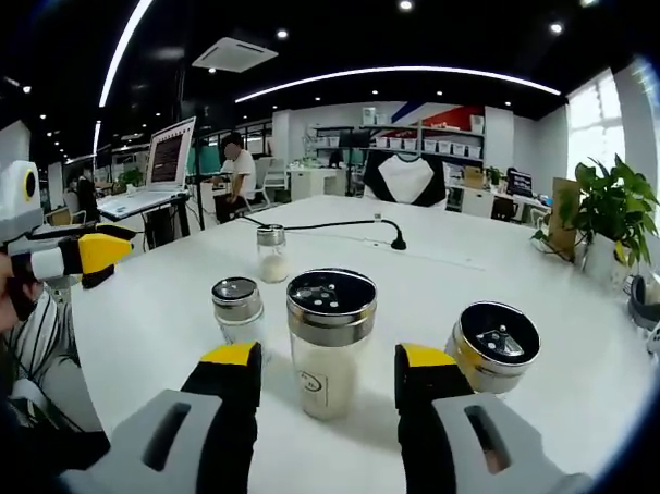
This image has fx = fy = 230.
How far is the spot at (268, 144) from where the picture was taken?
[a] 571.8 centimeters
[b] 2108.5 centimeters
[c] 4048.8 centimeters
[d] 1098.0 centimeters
[a]

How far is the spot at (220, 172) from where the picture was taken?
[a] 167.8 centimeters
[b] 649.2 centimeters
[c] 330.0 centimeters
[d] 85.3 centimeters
[a]

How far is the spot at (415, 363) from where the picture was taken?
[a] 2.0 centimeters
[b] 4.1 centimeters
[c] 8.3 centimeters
[c]

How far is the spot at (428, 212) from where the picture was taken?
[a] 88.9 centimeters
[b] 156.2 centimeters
[a]

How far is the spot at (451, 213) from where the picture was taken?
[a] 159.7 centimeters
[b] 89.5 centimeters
[b]

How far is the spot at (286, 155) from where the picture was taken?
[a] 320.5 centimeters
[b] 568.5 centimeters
[b]

